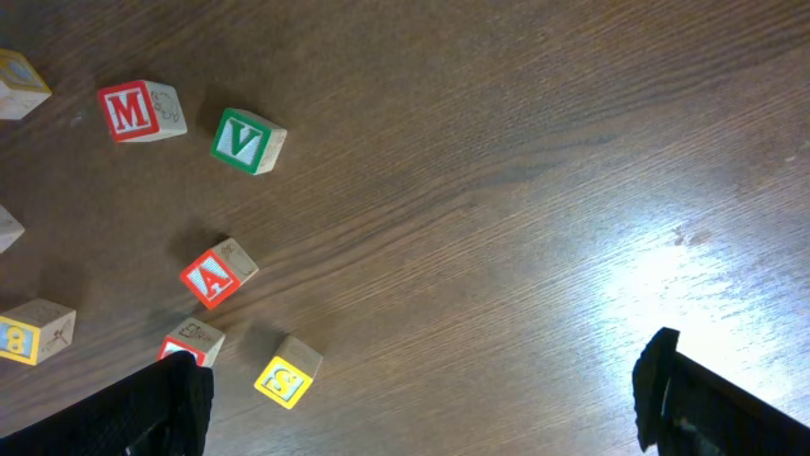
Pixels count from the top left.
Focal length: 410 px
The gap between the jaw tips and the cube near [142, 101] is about twenty-three centimetres.
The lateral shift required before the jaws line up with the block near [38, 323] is twenty-five centimetres to the left.
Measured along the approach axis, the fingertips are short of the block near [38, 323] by fifteen centimetres.
